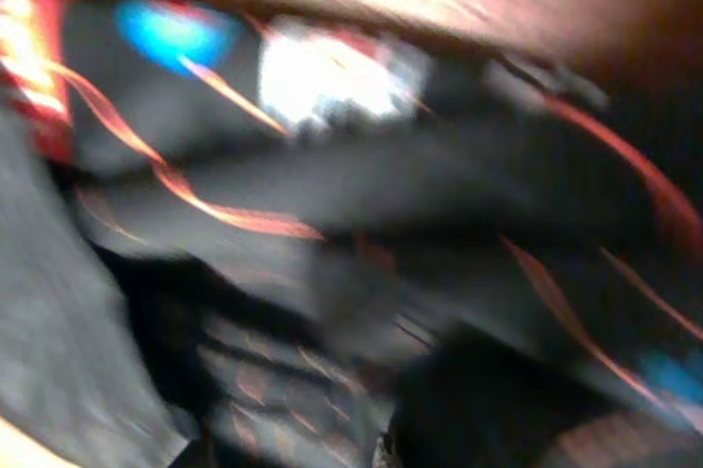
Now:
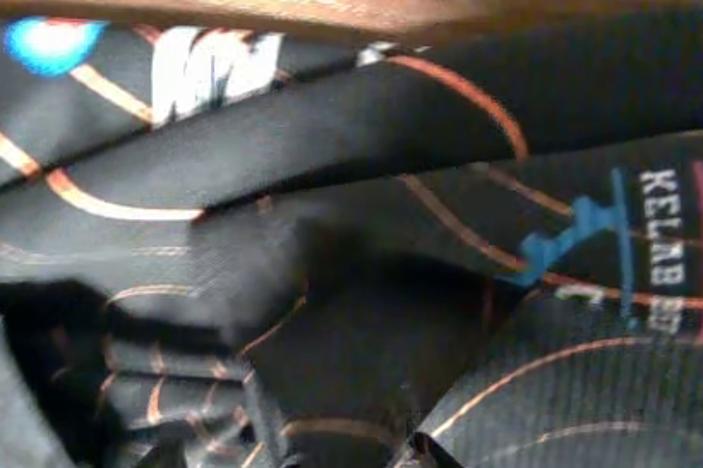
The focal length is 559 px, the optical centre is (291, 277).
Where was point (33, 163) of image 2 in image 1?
[158, 157]
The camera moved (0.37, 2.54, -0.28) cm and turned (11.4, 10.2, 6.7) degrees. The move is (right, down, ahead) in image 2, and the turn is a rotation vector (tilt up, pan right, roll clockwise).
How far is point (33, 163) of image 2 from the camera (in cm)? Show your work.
Same point in image 1: (158, 157)
Lens distortion: small
Without the rotation = (158, 157) rotated by (-11.4, -10.2, -6.7) degrees = (43, 289)
Disparity in y = 289 - 163 = 126 px
Pixels from centre = 289 - 277 = 12 px
Depth = (focal length × move down - pixels from centre × move ahead) / disparity = (559 × 2.54 - 12 × (-0.28)) / 126 = (1419.86 - (-3.36)) / 126 = 1423.22 / 126 = 11.3 cm
